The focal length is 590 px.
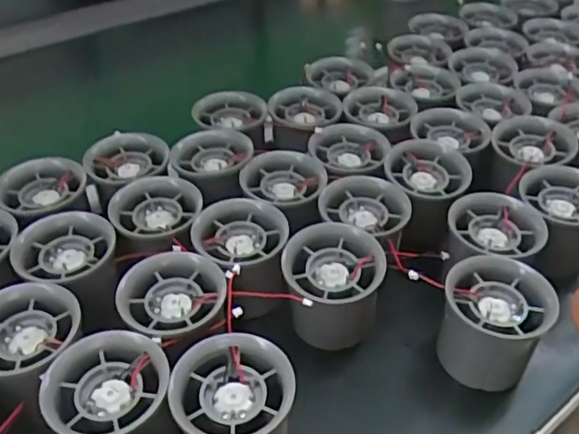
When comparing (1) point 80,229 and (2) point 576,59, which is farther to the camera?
(2) point 576,59

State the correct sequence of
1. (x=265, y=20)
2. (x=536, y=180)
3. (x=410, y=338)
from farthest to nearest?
(x=265, y=20) → (x=536, y=180) → (x=410, y=338)

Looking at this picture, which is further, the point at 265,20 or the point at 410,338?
the point at 265,20

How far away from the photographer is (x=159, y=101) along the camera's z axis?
1.46 metres

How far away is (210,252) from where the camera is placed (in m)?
0.34

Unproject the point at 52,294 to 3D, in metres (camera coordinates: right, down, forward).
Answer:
(-0.125, 0.041, 0.310)

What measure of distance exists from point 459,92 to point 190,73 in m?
0.98

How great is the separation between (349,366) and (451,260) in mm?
88

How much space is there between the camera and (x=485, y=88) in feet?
1.59

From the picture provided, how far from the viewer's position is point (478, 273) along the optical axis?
32.7 centimetres

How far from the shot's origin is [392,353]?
34.5 cm

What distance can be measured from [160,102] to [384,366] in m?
1.24

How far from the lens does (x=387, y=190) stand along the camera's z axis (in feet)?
1.25

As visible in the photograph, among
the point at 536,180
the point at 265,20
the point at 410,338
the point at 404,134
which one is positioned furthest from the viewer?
the point at 265,20

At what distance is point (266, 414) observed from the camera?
26.4cm

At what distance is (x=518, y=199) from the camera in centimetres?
36.6

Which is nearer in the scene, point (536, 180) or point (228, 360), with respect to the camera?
point (228, 360)

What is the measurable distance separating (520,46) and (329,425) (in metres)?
0.40

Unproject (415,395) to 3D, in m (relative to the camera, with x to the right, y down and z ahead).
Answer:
(0.071, 0.100, 0.329)

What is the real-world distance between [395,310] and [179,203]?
15.1 centimetres

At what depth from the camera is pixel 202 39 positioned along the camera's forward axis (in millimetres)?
1226

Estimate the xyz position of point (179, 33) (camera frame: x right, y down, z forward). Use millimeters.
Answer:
(-228, -378, 1212)

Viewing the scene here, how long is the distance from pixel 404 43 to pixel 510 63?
9.4 centimetres
